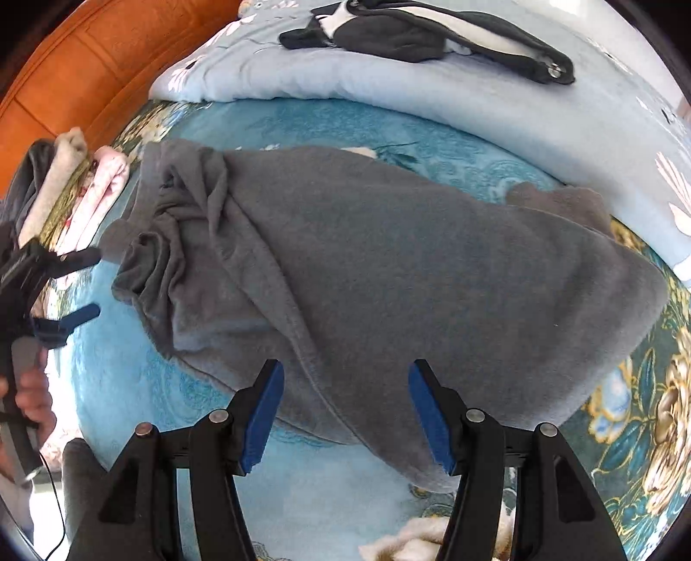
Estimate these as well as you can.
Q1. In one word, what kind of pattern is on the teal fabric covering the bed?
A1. Floral

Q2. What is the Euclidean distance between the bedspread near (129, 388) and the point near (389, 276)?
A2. approximately 0.306 m

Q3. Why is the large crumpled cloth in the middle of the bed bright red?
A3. It isn't red, it's grey.

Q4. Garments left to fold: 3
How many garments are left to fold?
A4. There are 3 garments left to fold.

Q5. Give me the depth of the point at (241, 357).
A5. approximately 0.181 m

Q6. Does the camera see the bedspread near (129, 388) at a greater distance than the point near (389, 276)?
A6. yes

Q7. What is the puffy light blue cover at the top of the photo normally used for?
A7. It is used to keep someone warm in bed.

